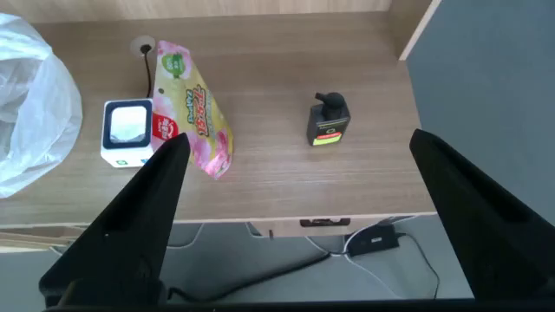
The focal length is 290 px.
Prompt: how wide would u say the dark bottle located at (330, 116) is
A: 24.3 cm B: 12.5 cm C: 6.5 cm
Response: C

